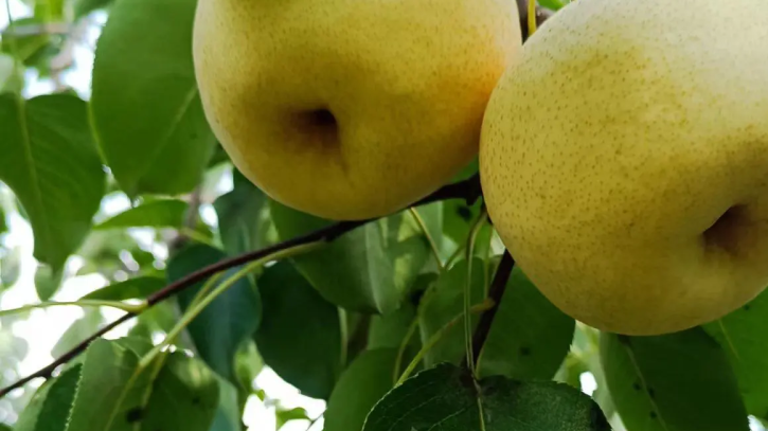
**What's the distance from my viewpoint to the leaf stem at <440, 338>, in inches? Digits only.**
14.1

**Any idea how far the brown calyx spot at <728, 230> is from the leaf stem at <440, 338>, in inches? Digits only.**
3.6

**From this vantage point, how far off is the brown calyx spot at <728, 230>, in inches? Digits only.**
12.0

